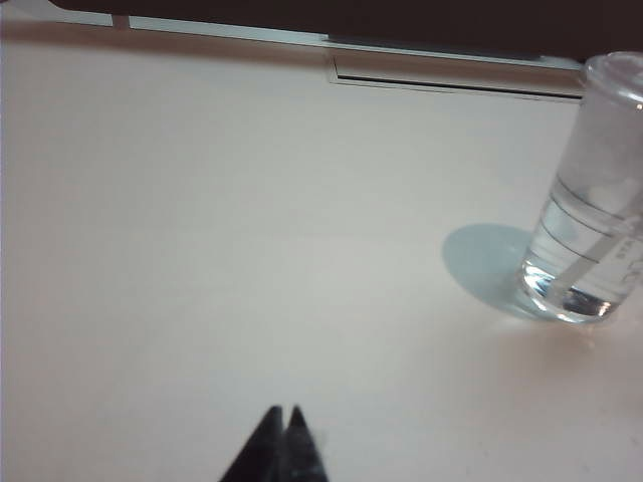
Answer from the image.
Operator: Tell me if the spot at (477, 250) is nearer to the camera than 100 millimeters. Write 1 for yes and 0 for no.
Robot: 0
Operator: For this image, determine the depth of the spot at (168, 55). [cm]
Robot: 61.6 centimeters
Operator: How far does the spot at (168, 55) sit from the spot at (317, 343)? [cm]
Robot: 51.2 centimeters
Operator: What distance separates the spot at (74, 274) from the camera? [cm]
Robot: 28.8 centimeters
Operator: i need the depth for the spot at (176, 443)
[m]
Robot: 0.213 meters
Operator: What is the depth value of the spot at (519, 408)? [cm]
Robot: 24.8 centimeters
